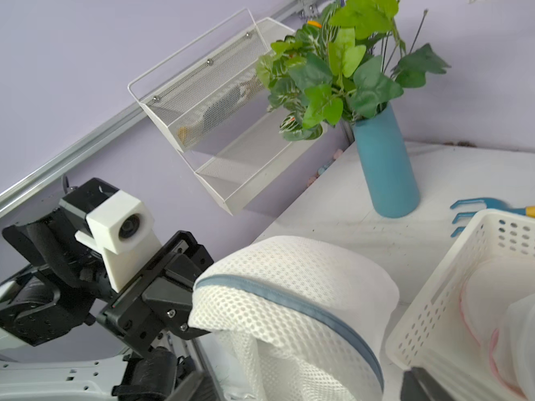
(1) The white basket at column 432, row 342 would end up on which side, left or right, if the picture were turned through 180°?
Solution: left
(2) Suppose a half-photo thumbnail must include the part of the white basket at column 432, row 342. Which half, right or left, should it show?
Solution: right
